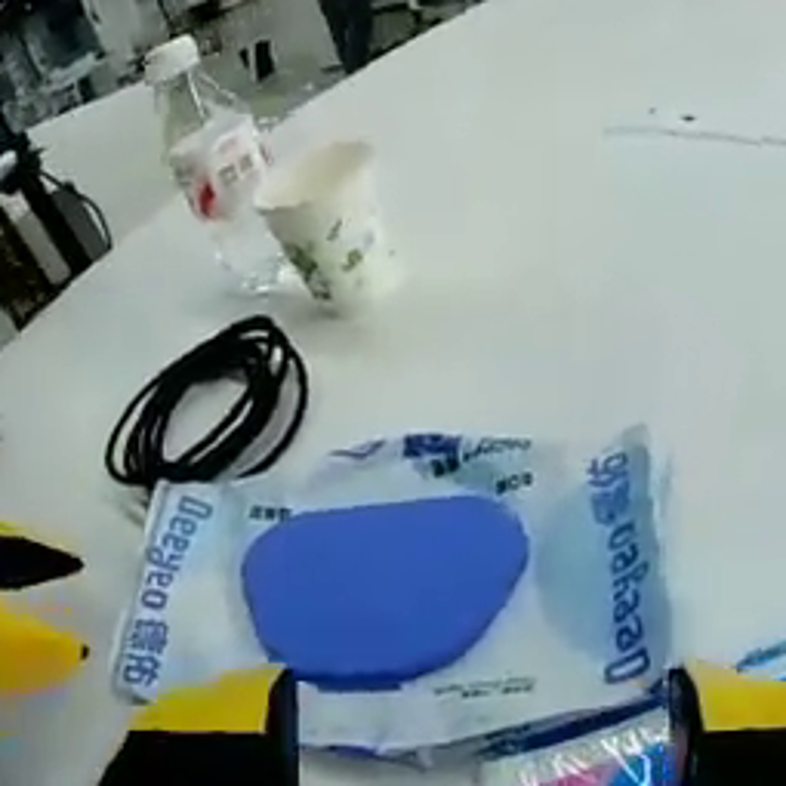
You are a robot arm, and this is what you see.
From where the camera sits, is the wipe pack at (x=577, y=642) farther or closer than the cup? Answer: Closer
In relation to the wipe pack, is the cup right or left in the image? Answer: Left
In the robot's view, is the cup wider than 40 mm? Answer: Yep
